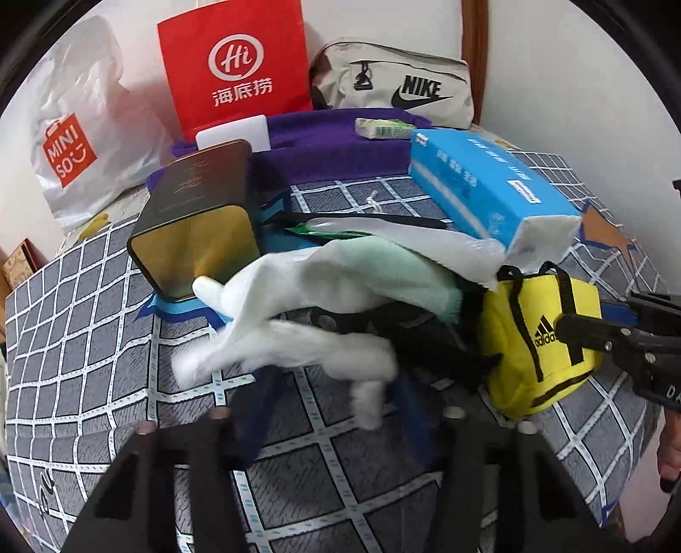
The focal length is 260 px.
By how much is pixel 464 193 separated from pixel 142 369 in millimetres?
246

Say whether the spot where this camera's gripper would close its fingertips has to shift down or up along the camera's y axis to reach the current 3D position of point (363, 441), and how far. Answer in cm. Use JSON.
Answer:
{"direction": "down", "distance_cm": 3.0}

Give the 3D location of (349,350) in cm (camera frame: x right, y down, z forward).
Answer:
(0.5, 2.2, 10.3)

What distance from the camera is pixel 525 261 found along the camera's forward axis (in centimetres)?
14.9

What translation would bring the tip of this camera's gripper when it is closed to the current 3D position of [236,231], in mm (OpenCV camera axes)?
(-55, -70, 3)

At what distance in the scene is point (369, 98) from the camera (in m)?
0.35

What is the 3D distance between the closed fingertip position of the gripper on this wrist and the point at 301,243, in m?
0.09

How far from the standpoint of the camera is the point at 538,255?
14.7 cm

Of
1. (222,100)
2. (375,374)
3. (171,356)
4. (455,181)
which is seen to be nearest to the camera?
(375,374)

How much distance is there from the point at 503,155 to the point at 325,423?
0.24m

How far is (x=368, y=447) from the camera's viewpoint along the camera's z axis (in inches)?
3.97

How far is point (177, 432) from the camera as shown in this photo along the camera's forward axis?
0.07 metres

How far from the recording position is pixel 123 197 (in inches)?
11.40

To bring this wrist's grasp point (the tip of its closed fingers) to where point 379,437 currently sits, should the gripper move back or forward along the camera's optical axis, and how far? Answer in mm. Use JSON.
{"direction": "back", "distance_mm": 27}

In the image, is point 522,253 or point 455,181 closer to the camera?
point 522,253

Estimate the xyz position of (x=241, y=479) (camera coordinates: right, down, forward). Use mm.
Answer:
(-42, 82, 90)

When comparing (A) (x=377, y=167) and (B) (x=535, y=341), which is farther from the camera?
(A) (x=377, y=167)

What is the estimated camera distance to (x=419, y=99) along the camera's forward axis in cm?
35.9

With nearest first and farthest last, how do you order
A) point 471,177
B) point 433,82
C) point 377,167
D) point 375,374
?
point 375,374 → point 471,177 → point 377,167 → point 433,82

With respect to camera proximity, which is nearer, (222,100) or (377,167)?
(377,167)

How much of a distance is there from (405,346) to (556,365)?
0.09m

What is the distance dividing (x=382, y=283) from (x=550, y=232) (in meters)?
0.13

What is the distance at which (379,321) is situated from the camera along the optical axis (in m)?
0.13

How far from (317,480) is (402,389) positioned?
0.180 feet

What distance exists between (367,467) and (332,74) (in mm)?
533

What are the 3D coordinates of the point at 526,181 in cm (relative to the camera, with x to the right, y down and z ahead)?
(13.9, -8.3, 14.0)

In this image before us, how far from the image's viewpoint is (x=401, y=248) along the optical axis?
108mm
